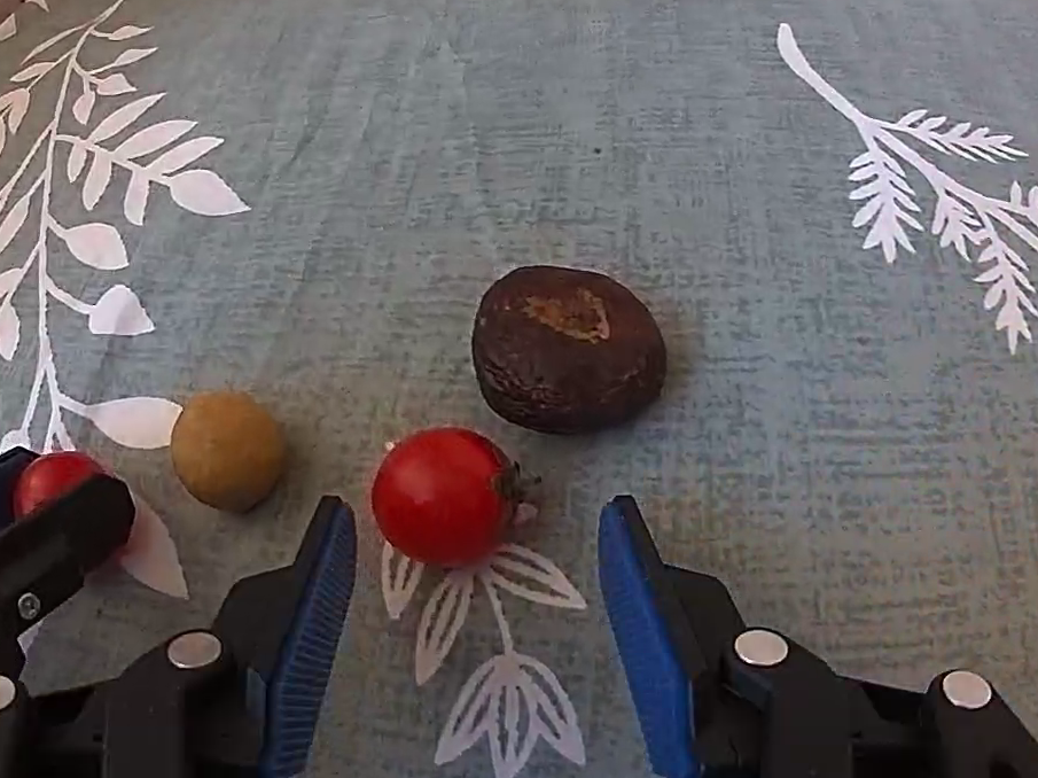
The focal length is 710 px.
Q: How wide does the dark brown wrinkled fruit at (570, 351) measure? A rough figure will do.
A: 4cm
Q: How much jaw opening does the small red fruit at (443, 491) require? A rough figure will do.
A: 3cm
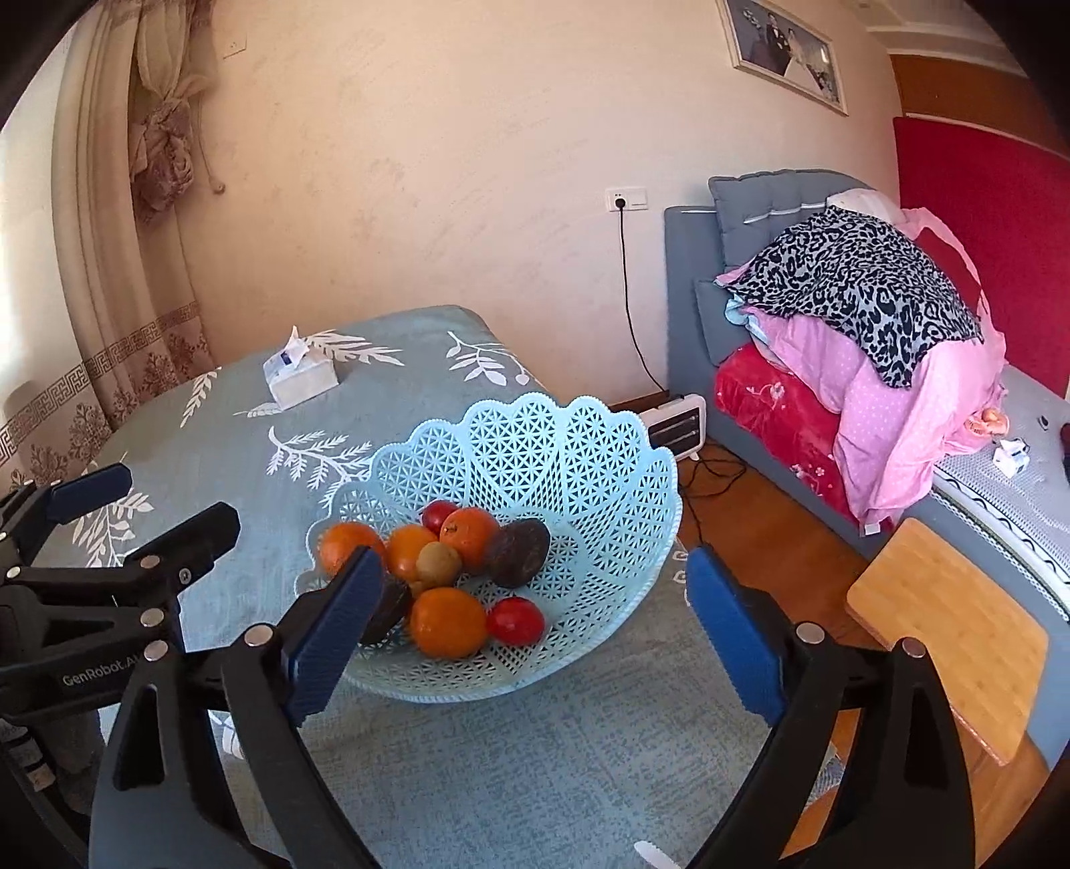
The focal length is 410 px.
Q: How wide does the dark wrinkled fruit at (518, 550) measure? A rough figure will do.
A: 4cm
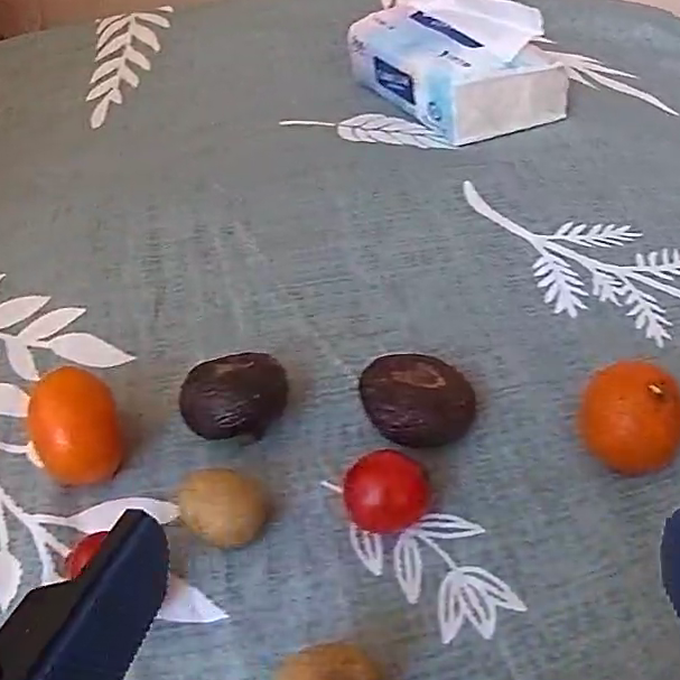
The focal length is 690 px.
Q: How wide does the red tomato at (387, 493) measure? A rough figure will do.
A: 3cm
